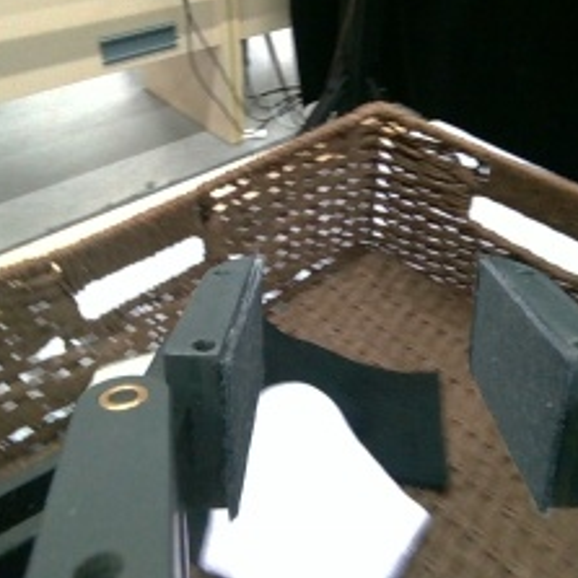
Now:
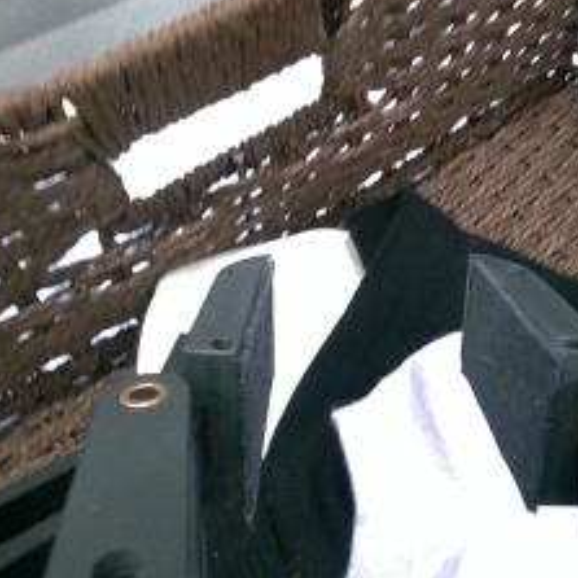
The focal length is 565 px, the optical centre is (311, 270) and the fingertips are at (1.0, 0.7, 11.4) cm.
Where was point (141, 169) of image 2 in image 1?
[90, 301]
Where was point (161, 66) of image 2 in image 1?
[108, 245]
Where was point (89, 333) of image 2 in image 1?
[46, 410]
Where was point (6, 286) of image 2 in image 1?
[4, 370]
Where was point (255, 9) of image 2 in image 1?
[160, 215]
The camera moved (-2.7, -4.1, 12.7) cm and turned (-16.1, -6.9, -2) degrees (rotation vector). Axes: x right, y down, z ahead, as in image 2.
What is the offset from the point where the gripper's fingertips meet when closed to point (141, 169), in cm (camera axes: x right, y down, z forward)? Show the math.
Match in image 1: (90, 301)
Lens distortion: small
Corrected for the turn = (90, 301) rotated by (16.1, 6.9, 2) degrees = (163, 135)
Disparity in y = 135 − 169 = -34 px
Pixels from centre = 135 − 270 = -135 px
Depth = (focal length × move down − pixels from centre × move ahead) / disparity = (565 × (-4.1) − (-135) × 12.7) / (-34) = (-2316.5 − (-1714.5)) / (-34) = -602 / (-34) = 17.7 cm
Right of the camera = (x − centre x) × depth / focal length = (141 − 311) × 17.7 / 565 = -5.3 cm
Down from the camera = (y − centre y) × depth / focal length = (169 − 270) × 17.7 / 565 = -3.2 cm
Offset = (right, down, depth) − fingertips = (-5.3, -3.2, 17.7) − (1.0, 0.7, 11.4) = (-6.3, -3.9, 6.3) cm
Between the fingers? no
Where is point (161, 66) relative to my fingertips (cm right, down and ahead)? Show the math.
Match in image 1: (108, 245)
Lens distortion: small, but there's too little parallax to triangulate reliably
Depth ≈ 15.3 cm
Right of the camera = (x − centre x) × depth / focal length = (161 − 311) × 15.3 / 565 = -4.1 cm
Down from the camera = (y − centre y) × depth / focal length = (66 − 270) × 15.3 / 565 = -5.5 cm
Offset = (right, down, depth) − fingertips = (-4.1, -5.5, 15.3) − (1.0, 0.7, 11.4) = (-5.1, -6.2, 3.9) cm
Between the fingers? no
